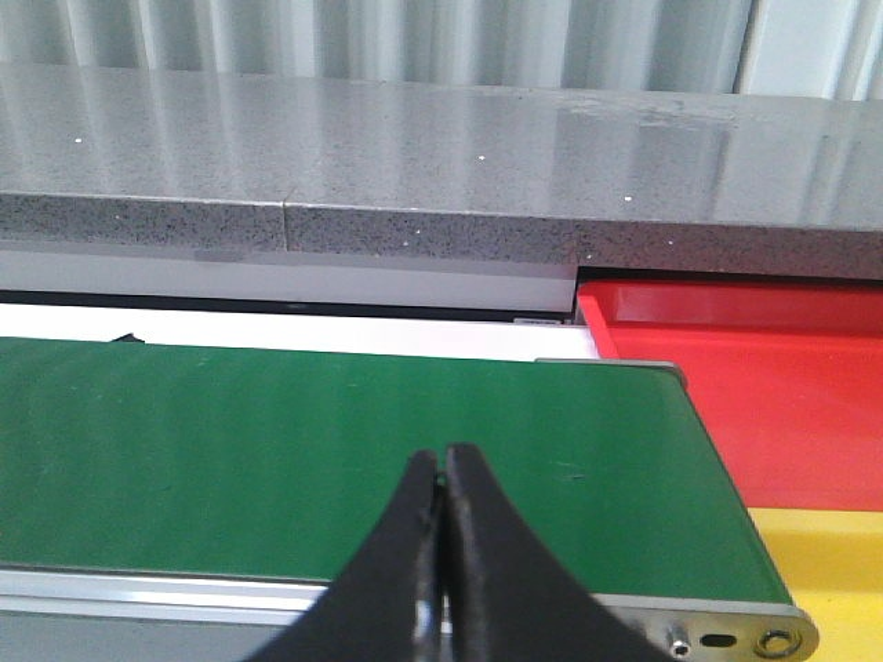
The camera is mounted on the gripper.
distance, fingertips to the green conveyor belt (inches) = 7.7
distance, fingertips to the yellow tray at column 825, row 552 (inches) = 10.8
